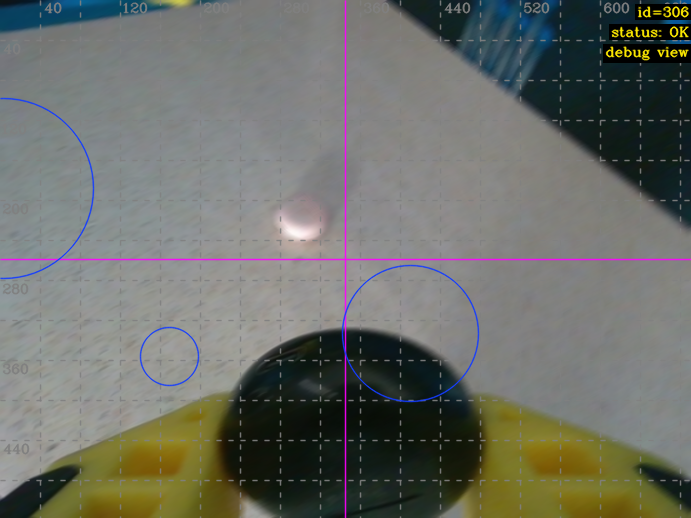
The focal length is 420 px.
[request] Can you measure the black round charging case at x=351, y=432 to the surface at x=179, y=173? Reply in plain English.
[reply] Estimated: 40.5 centimeters.
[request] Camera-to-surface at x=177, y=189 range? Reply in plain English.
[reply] About 40.7 centimeters from the camera.
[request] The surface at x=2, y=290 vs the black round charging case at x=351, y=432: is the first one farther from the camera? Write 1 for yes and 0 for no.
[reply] 1
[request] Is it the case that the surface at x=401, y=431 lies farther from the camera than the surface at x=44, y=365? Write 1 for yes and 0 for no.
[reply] 0
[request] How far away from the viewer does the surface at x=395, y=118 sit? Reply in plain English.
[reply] Looks like 52.8 centimeters.
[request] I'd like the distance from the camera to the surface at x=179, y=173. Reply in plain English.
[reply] About 41.9 centimeters from the camera.
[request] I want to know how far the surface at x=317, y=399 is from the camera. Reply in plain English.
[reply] 6.8 centimeters from the camera.
